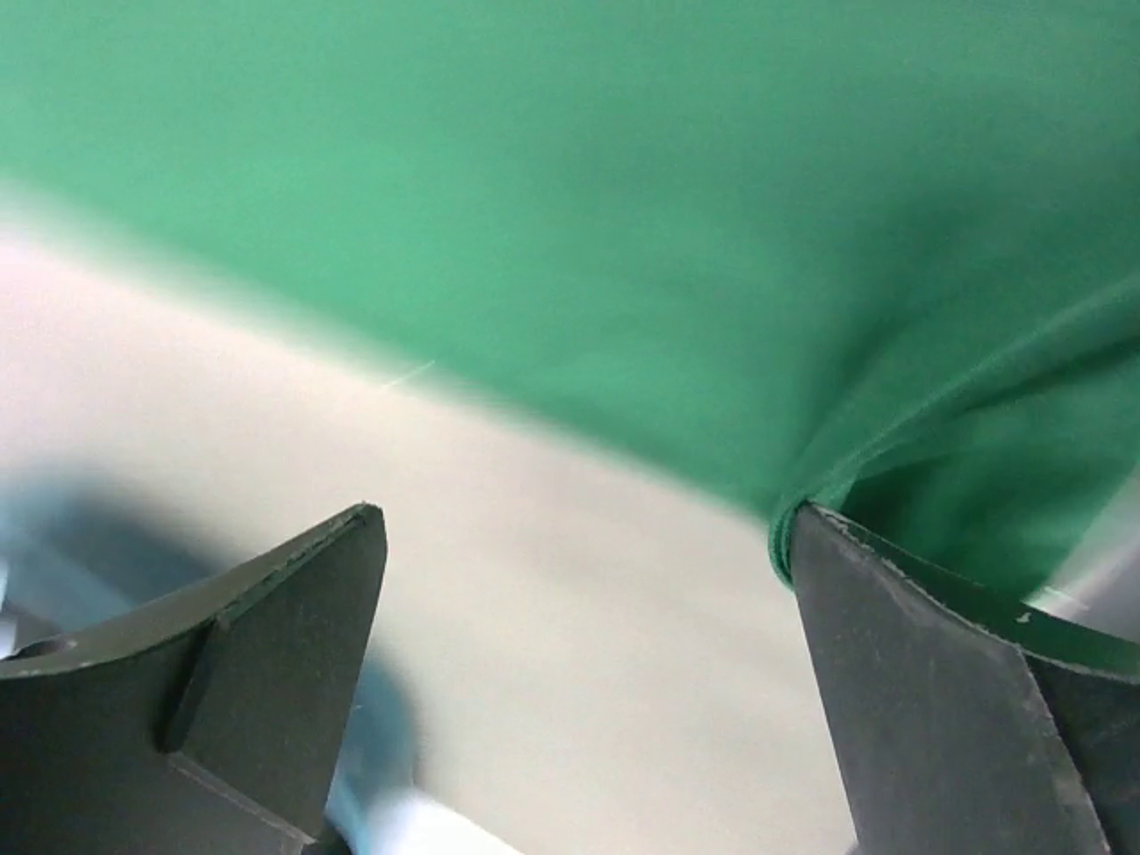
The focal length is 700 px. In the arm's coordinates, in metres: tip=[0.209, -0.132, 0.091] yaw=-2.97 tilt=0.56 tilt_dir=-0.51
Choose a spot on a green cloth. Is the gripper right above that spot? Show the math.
Green cloth: at (802, 250)
Where the gripper would land: (693, 382)
Offset right in the image ≈ 0.026 m
Offset up in the image ≈ 0.043 m
Image right, in the arm's axes = (cos(yaw), sin(yaw)) = (cos(-2.97), sin(-2.97)) = (-0.985, -0.171)
Image up, in the arm's axes = (-sin(yaw), cos(yaw)) = (0.171, -0.985)
Move = offset right × image right + offset up × image up = 0.026 × (-0.985, -0.171) + 0.043 × (0.171, -0.985) = (-0.018, -0.047) m
New position = tip + move = (0.209, -0.132) + (-0.018, -0.047) = (0.191, -0.179) m
Distance to move = √((-0.018)² + (-0.047)²) = 0.050 m
Lined up (within 0.02 m)? 0.050 ≥ 0.02, so no
